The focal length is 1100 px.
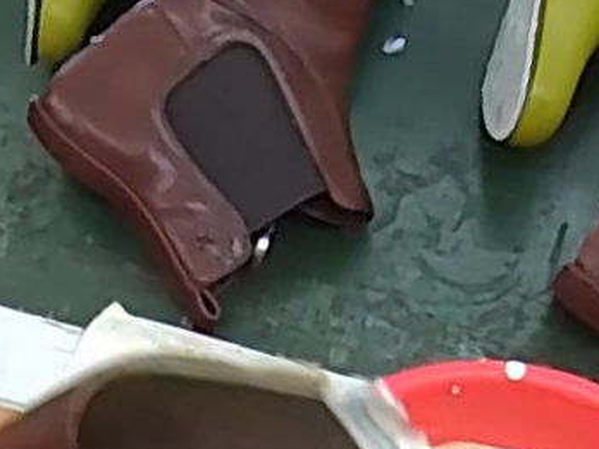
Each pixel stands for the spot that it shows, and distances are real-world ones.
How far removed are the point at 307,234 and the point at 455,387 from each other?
18.1cm

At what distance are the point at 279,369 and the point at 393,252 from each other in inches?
13.49

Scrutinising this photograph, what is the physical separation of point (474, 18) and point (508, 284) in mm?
184

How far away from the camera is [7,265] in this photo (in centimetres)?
57.1

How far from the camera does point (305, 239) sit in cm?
58.4

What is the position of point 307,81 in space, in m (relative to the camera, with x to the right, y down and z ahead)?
(0.004, -0.074, 0.582)

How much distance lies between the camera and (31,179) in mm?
607

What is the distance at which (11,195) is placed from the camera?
1.972 feet

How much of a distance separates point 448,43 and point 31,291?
0.28 meters

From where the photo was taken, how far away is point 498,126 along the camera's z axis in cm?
56.9

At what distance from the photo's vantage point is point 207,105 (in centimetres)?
56.0

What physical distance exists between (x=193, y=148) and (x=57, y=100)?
7.7 centimetres

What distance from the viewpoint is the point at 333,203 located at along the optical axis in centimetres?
55.3

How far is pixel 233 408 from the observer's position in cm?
25.7

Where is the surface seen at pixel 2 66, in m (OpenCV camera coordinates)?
(-0.178, -0.095, 0.655)

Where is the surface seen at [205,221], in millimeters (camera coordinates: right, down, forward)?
(-47, -2, 542)

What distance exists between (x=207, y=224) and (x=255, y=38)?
0.11m

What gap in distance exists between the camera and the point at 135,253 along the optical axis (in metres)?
0.56
